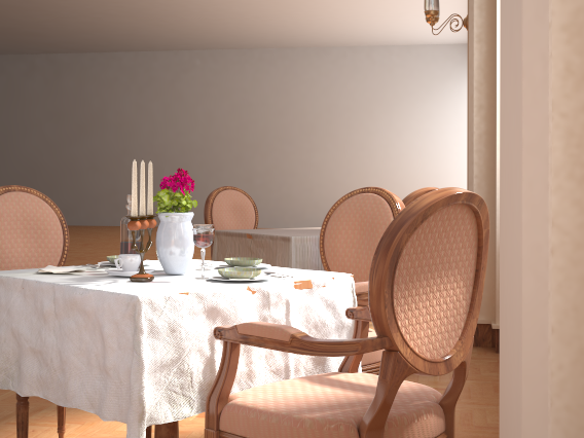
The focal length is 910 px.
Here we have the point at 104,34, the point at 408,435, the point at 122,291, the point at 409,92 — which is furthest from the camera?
the point at 409,92

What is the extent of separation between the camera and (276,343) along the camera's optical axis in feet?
6.60

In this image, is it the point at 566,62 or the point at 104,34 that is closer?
the point at 566,62

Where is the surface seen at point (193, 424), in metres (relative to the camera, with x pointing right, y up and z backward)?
(-0.38, -0.80, -3.60)

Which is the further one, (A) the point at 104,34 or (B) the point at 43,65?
(B) the point at 43,65

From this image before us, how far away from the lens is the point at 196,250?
43.3 feet

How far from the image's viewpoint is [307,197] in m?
20.1

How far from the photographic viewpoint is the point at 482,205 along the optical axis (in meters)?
2.04

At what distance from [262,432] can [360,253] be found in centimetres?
131

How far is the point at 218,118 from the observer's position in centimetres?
2039

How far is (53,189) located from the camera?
21.1 meters

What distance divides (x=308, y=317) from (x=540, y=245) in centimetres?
149

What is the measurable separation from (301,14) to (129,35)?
13.7ft

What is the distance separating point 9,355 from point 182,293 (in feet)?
2.03

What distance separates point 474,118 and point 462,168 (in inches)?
567

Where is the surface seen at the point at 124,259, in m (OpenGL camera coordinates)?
(-0.46, -0.11, -2.52)

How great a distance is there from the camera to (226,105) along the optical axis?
801 inches

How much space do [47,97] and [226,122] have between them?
435 cm

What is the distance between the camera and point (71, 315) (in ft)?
7.55

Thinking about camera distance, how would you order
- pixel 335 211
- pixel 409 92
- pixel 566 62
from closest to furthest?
pixel 566 62 < pixel 335 211 < pixel 409 92

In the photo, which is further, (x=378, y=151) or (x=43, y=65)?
(x=43, y=65)

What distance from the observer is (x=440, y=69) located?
19.5 metres

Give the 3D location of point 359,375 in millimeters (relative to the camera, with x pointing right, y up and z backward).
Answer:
(177, -413, -2430)
